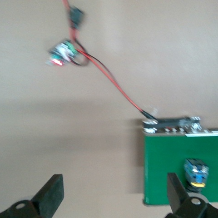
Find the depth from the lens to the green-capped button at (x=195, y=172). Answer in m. 0.332 meters.
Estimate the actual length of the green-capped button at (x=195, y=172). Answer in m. 0.068 meters.
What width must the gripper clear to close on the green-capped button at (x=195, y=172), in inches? 1.7 inches.
